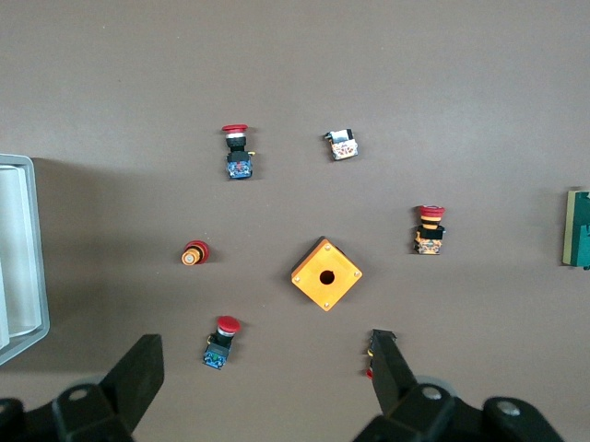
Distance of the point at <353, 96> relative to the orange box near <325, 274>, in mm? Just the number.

273

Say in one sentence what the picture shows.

A robot gripper's view looks down on small colourful toy-like figures and a yellow-orange block spread over a grey surface.

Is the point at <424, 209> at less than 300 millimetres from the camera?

No.

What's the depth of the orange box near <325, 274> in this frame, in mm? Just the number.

525

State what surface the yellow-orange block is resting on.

The yellow-orange block is on a plain grey surface.

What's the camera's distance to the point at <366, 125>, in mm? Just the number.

547

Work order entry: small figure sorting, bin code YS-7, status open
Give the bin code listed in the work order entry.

YS-7

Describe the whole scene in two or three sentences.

Several small toy-like figures, some with red tops, are scattered over a plain grey surface around a yellow-orange block with a dark hole in it. A pale blue tray is partly visible at the left edge and a green object at the right edge. Two black gripper fingers reach in from the bottom corners.

